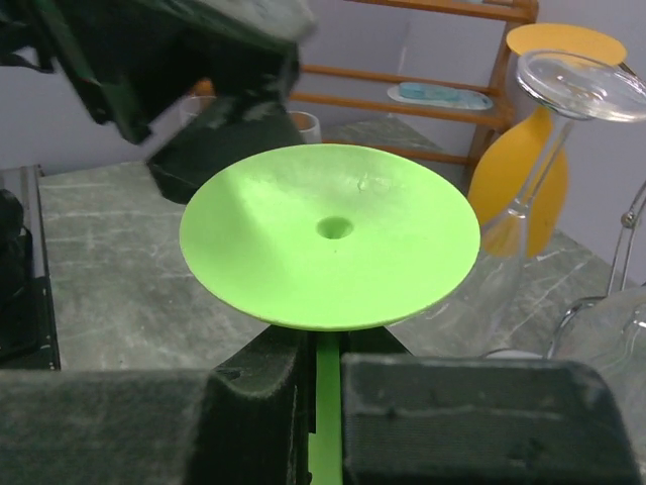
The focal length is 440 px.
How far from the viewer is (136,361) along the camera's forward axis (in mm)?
466

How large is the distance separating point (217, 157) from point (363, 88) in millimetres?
618

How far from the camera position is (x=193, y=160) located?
17.1 centimetres

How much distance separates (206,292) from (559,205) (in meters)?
0.400

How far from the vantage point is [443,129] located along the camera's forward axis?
0.847 meters

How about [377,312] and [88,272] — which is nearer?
[377,312]

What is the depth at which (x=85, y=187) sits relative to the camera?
0.706 meters

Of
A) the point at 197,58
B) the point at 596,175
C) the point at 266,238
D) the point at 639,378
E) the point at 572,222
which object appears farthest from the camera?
the point at 572,222

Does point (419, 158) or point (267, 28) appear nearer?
point (267, 28)

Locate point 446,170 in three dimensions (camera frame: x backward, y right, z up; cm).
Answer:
(-77.9, 22.4, 13.1)

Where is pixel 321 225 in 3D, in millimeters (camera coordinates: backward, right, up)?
(-116, 0, 4)

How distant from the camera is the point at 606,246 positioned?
0.628 m

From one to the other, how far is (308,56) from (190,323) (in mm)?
569

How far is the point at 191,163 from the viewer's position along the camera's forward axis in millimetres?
170

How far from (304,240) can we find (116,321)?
46.4 centimetres

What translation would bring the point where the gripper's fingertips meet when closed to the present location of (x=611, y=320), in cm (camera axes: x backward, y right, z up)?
(-7.4, 14.9, -2.4)

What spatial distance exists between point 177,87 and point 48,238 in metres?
0.518

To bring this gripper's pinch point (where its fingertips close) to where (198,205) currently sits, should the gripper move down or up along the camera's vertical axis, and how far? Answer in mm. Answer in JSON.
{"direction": "up", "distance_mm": 27}

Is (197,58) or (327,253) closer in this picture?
(327,253)

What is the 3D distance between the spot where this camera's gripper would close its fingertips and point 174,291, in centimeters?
43.7

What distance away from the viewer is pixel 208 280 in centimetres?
9.5

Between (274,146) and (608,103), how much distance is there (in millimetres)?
154

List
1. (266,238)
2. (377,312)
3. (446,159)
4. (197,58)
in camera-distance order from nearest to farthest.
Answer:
(377,312), (266,238), (197,58), (446,159)

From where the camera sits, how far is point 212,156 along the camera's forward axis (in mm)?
171

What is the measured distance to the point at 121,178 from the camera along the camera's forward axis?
28.70 inches

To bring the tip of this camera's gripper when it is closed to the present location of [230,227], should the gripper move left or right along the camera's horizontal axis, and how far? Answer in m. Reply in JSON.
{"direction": "left", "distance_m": 0.028}

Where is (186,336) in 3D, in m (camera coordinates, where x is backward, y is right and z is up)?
(-0.492, -0.149, -0.104)
